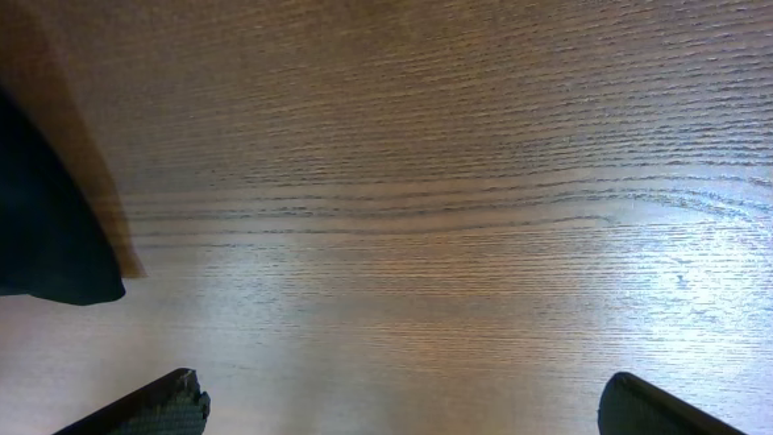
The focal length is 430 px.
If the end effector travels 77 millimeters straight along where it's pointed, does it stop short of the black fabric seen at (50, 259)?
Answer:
Yes
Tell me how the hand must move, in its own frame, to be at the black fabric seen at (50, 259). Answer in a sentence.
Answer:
In the end effector's frame, the offset from the fingertips to the black fabric seen at (50, 259) is 215 millimeters left, 49 millimeters down and 155 millimeters forward.
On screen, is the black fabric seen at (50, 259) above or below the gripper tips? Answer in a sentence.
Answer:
In the picture, the black fabric seen at (50, 259) is above the gripper tips.
